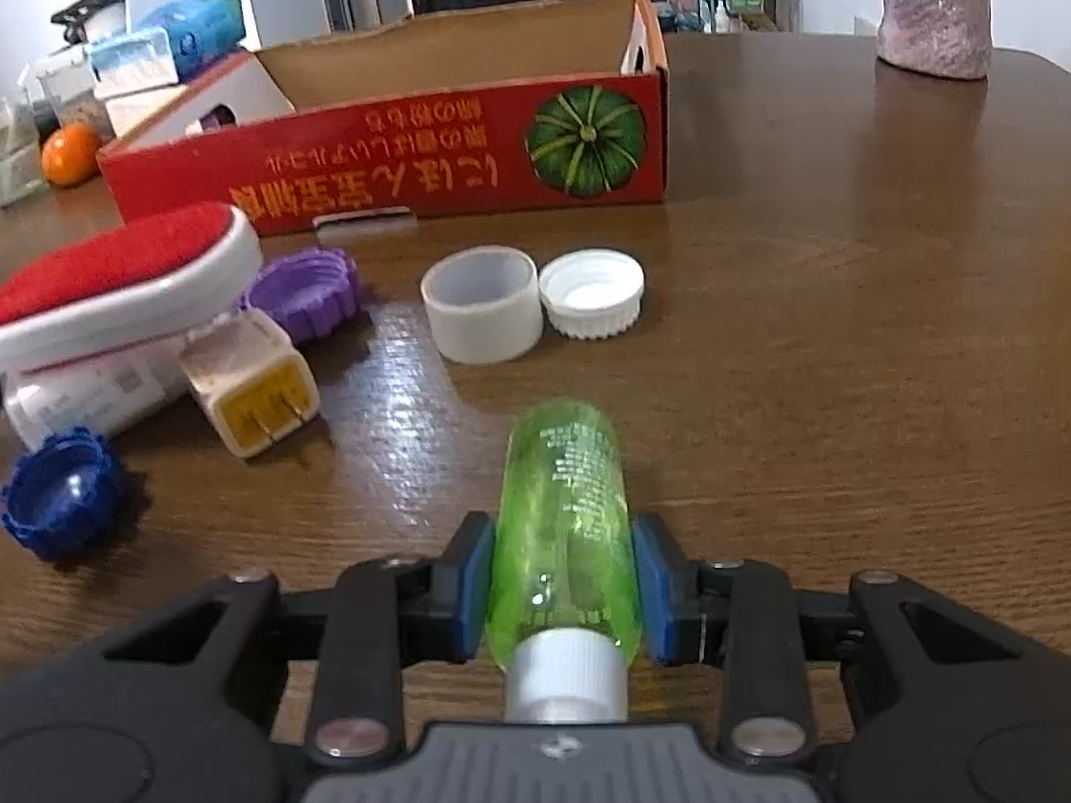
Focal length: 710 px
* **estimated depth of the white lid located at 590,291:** 27.1 cm.
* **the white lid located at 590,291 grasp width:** 3.9 cm.
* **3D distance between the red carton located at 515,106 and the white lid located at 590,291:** 11.2 cm.
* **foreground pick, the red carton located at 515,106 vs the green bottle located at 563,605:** The green bottle.
